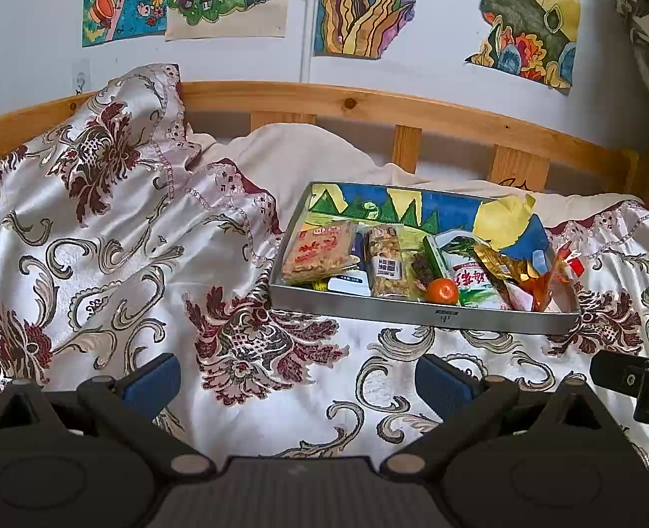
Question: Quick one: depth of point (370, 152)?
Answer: about 64 cm

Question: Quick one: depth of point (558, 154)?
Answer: about 57 cm

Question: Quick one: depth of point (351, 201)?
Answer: about 56 cm

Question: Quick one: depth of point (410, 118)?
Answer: about 59 cm

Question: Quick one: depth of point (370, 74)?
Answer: about 62 cm

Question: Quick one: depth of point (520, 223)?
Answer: about 51 cm

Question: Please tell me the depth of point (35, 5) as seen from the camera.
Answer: about 56 cm

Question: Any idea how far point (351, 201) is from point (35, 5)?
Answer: about 100 cm

